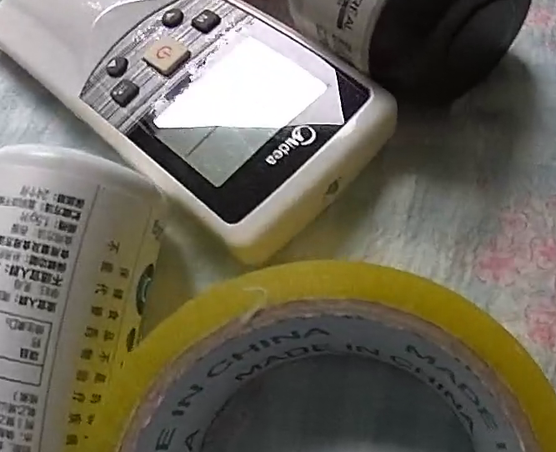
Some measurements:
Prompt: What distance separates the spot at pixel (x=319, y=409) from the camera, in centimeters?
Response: 11.4 centimeters

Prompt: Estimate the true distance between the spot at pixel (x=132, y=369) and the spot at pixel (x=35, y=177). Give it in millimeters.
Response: 47 millimeters

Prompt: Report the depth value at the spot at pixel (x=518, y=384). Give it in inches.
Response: 3.1 inches

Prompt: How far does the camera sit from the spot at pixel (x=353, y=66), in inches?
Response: 5.1 inches

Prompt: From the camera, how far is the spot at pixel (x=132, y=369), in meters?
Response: 0.090 meters

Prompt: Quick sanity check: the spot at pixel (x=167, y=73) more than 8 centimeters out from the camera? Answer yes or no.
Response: yes

